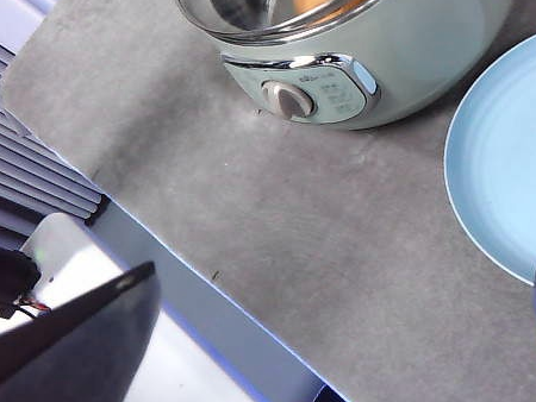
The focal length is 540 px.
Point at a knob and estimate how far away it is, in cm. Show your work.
Location: (287, 100)
Edges: (262, 88), (311, 113)
Size in pixels = √((311 - 262)² + (113 - 88)²) = 55 px
True size ≈ 3.9 cm
Depth = focal length × true size / size in pixels = 540 × 3.9 / 55 = 38.3 cm
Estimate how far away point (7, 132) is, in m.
1.37
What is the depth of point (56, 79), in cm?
69.5
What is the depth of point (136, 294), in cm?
11.4
